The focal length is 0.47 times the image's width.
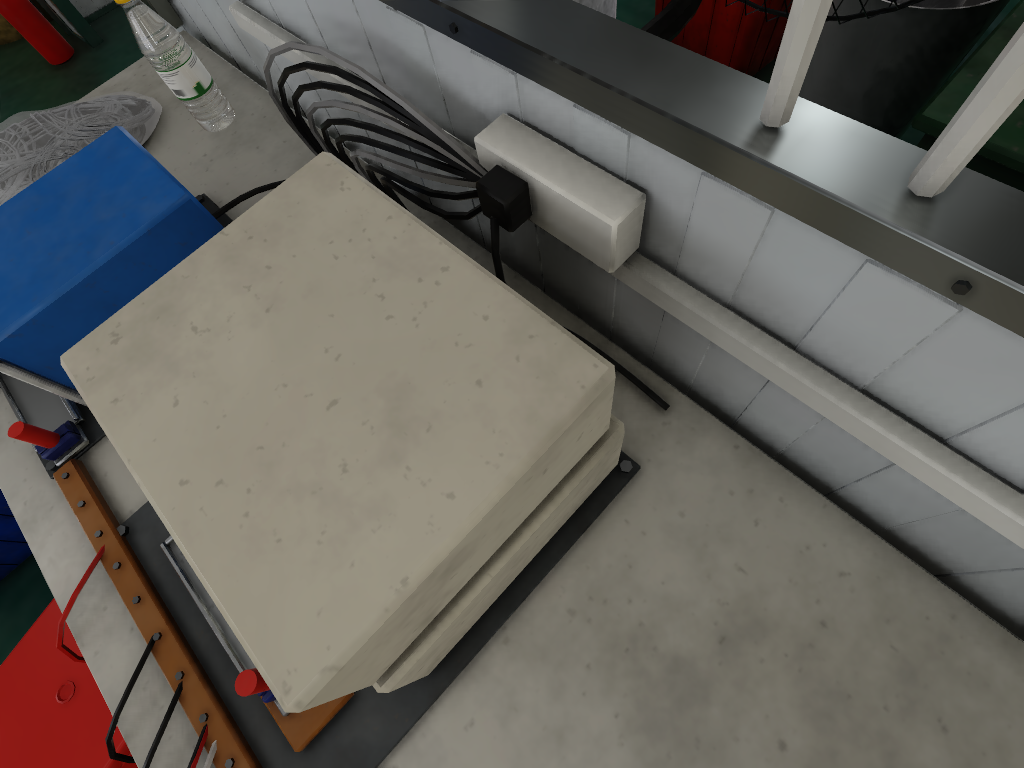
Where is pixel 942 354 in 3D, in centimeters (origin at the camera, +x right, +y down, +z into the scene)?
(26.3, -1.8, 30.7)

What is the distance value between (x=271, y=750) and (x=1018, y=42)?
2.295ft

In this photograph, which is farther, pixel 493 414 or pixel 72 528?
pixel 72 528

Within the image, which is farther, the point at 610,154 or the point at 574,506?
the point at 574,506

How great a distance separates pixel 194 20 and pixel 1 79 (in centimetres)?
254.7

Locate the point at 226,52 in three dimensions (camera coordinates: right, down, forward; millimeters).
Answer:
(-545, -633, 959)

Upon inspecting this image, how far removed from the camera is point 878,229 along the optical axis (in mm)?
275

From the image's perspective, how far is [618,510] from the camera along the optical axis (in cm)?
52.8

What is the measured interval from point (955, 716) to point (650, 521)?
286 mm

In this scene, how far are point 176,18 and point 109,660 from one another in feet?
3.787

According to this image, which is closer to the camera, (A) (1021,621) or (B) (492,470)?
(B) (492,470)

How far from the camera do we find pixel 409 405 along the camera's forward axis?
13.25 inches

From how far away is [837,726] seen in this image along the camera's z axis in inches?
17.01

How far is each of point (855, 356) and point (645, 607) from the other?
0.964 ft

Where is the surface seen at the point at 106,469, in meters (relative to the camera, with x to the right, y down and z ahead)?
(-0.509, 0.107, 0.631)

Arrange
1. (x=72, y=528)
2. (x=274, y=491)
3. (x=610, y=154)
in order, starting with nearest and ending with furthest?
(x=274, y=491), (x=610, y=154), (x=72, y=528)

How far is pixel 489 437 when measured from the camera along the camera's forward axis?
32.0 centimetres

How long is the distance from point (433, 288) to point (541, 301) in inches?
11.40

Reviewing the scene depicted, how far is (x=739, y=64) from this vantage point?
1689 mm

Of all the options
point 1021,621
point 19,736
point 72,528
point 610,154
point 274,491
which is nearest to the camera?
point 274,491

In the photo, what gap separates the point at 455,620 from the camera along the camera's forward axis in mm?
401

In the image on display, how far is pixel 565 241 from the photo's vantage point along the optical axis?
0.452m

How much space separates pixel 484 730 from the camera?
18.33 inches
